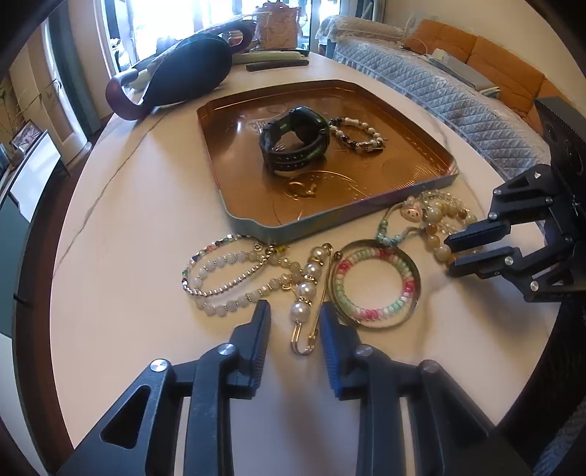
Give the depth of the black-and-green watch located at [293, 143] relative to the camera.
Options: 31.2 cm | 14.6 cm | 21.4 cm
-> 21.4 cm
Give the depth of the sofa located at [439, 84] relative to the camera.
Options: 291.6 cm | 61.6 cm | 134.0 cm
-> 61.6 cm
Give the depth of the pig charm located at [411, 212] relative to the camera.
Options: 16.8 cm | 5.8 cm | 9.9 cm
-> 16.8 cm
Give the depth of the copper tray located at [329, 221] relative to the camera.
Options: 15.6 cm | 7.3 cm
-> 15.6 cm
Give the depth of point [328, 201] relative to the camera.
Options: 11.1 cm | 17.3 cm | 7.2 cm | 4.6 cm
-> 17.3 cm
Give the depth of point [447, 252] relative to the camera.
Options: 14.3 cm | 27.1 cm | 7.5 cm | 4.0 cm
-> 14.3 cm
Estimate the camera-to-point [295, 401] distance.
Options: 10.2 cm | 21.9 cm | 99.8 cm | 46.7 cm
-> 10.2 cm
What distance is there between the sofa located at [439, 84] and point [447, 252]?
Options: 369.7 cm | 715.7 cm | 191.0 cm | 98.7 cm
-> 98.7 cm
